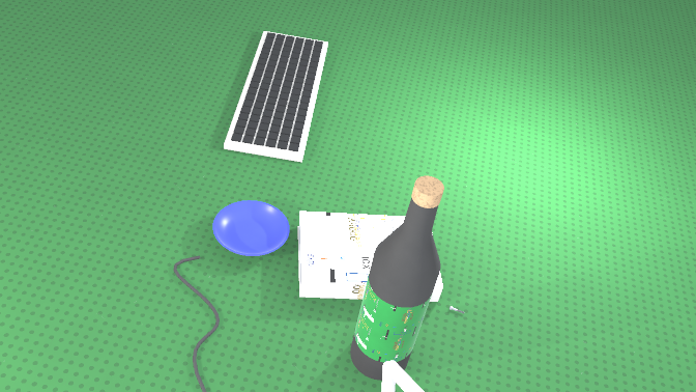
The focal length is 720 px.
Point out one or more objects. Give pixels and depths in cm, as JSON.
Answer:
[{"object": "keyboard", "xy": [279, 98], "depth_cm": 127.9}, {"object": "bowl", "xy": [251, 228], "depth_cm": 106.1}, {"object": "bottle", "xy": [399, 285], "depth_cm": 78.4}]

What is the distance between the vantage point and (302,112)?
4.126 ft

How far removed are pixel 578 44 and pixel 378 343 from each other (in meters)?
1.01

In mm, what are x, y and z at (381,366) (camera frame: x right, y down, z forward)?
(41, 210, 889)

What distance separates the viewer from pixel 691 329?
1045mm

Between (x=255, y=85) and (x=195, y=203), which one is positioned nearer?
(x=195, y=203)

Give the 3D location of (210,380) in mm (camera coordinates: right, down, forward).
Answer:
(-167, 224, 877)

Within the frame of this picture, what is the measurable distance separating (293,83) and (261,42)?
0.14 m

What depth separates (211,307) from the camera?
94.9 centimetres

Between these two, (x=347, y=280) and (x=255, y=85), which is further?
(x=255, y=85)

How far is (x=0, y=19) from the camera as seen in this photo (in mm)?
1363

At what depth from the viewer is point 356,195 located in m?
1.15

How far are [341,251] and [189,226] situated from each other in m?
0.23

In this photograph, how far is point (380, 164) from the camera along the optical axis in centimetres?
121.3

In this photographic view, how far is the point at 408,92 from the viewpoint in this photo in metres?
1.38

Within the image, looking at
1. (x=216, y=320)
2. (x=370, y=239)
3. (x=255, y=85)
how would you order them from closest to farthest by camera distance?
(x=216, y=320) → (x=370, y=239) → (x=255, y=85)

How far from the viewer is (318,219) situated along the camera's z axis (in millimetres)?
1054

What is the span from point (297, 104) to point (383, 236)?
345 millimetres
